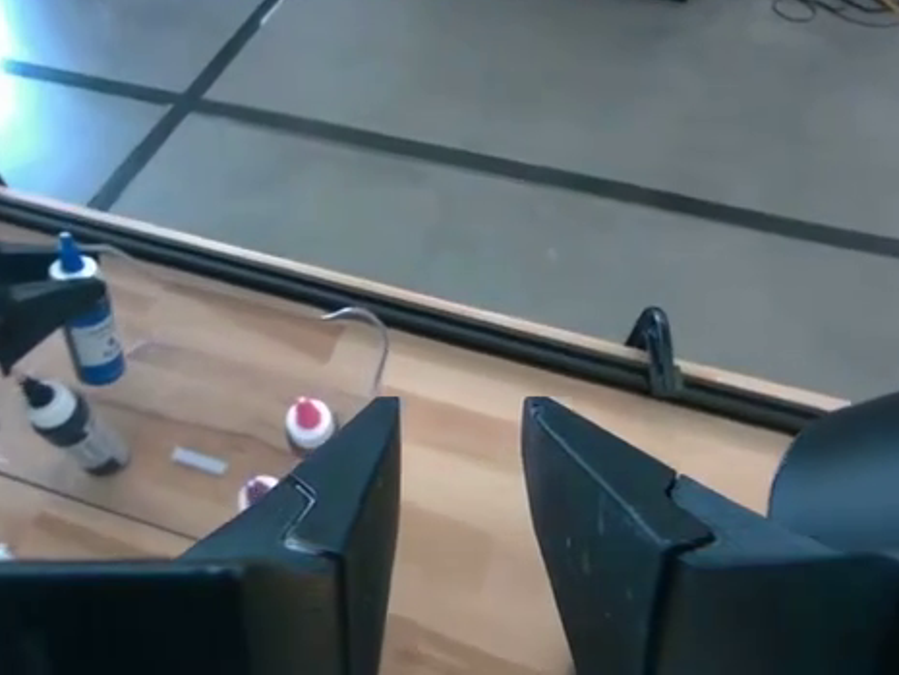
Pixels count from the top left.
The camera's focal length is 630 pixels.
**Question:** In the camera image, which side of the blue cap at (66, 248) is the gripper on: left or right?
**Answer:** Right

**Question:** which direction does the blue-capped bottle at (93, 343) have to move sideways to be centered in the pic?
**Answer:** Right

**Question:** Would the gripper fingertips overshoot the blue cap at (66, 248) given a forward move of 12 cm? Answer yes or no.
**Answer:** No

**Question:** Hey, if I nudge the gripper 20 cm forward, are the fingertips going to end up past the blue-capped bottle at (93, 343)? Answer yes or no.
**Answer:** No

